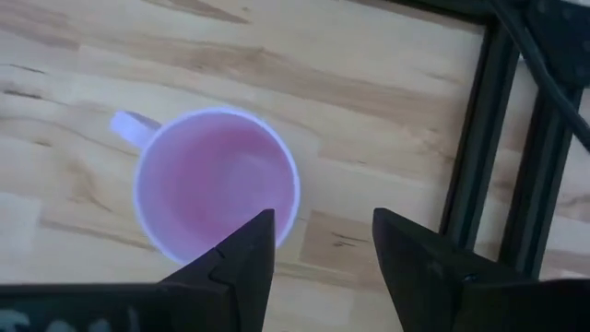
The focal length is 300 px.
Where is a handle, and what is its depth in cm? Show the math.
Location: (135, 127)
Edge pixels: (125, 140), (140, 114)
Size in the image = √((140 - 125)² + (140 - 114)²) = 30 px
Physical size ≈ 2.4 cm
Distance = focal length × physical size / size in the image = 300 × 2.4 / 30 = 24.0 cm
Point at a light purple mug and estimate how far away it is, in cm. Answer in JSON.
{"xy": [216, 173], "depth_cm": 24.1}
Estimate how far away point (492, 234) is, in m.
0.244
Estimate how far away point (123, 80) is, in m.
0.245
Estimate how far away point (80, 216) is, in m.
0.244
